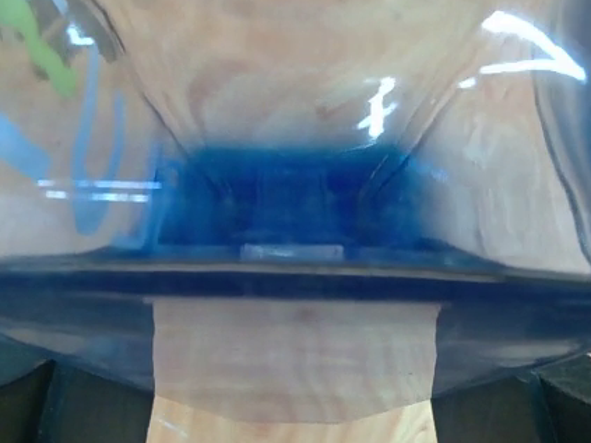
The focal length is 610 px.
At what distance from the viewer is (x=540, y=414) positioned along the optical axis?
0.07 meters

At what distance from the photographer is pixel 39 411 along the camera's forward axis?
7.7cm

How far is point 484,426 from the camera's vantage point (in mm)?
98

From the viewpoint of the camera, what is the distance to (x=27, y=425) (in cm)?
7.3

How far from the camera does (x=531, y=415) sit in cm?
7.7
